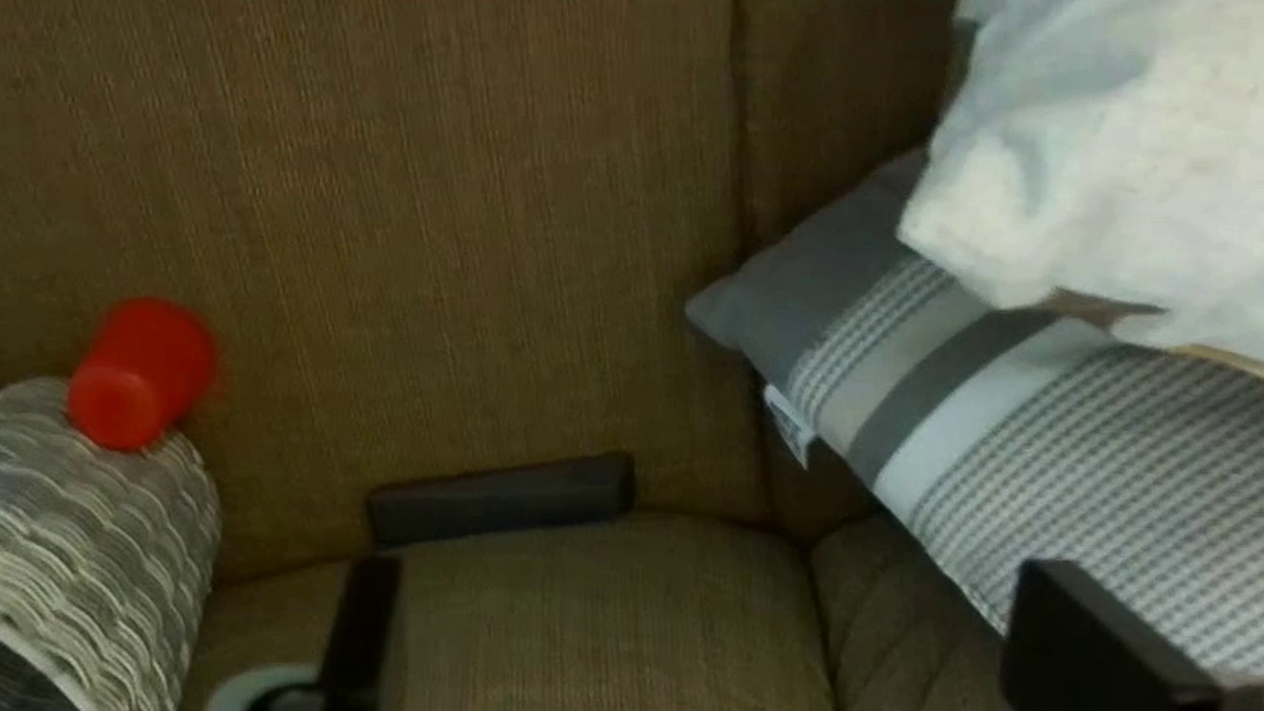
(1) What does the red cup measure across?
Solution: 0.067 m
(2) Guess the length of the red cup.
Solution: 0.103 m
